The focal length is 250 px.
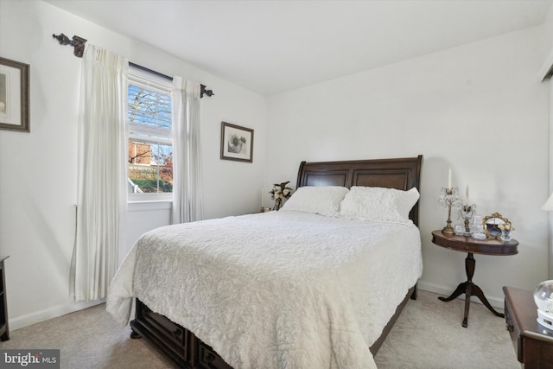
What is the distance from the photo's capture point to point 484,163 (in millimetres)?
2445

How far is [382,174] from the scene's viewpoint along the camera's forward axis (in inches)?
116

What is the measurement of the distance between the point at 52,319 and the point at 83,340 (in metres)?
0.56

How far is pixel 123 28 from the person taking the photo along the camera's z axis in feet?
7.88

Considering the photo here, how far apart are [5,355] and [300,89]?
4.03 meters

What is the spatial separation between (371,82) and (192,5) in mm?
2222

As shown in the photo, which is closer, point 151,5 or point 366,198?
point 151,5

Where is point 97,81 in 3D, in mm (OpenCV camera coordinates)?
(-1672, -959, 2299)

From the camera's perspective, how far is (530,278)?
2.24m

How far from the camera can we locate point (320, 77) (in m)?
3.45

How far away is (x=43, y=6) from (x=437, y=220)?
420cm

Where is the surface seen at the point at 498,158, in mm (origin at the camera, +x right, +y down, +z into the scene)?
(2145, -251, 2385)

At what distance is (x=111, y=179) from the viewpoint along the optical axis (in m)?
2.38

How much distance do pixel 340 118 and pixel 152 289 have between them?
9.69 ft

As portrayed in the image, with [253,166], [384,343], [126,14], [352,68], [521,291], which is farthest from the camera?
[253,166]

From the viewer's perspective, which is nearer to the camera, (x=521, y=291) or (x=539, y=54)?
(x=521, y=291)

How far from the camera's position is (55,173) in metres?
2.13

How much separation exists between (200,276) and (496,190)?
9.16ft

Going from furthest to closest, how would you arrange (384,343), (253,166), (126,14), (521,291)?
(253,166) > (126,14) > (384,343) > (521,291)

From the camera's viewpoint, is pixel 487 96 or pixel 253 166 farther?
pixel 253 166

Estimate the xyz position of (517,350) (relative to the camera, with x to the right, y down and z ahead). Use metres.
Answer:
(0.93, 0.64, 0.95)

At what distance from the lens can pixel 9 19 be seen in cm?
191

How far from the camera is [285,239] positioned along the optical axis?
62.6 inches
